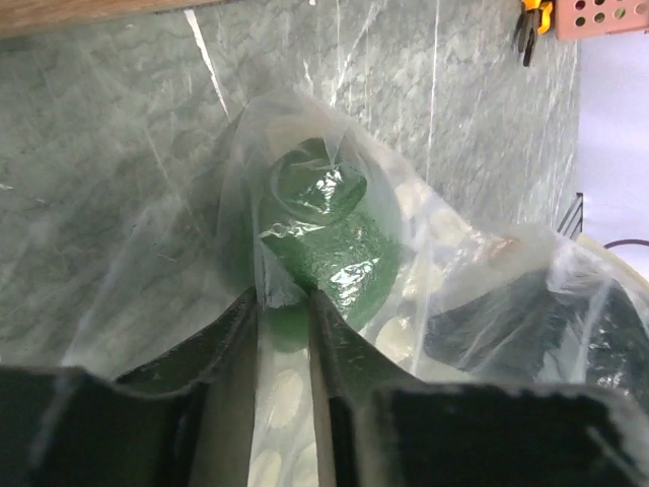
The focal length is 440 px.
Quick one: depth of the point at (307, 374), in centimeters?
approximately 24.0cm
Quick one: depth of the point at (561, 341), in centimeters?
approximately 22.2cm
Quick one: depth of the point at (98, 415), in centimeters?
approximately 3.7cm
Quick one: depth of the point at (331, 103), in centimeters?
approximately 22.4cm
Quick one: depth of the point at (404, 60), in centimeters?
approximately 27.0cm
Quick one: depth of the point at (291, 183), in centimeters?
approximately 15.1cm
